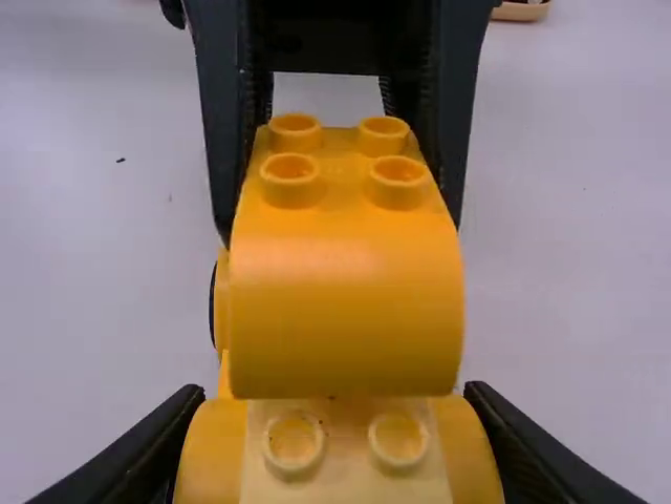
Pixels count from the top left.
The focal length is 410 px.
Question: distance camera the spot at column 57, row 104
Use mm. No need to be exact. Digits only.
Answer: 211

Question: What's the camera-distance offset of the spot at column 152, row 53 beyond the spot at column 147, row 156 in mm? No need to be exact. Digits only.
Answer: 78

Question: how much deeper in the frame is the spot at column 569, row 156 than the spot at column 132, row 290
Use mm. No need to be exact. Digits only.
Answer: 73

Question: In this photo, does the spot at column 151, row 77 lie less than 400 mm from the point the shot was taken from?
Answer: Yes.

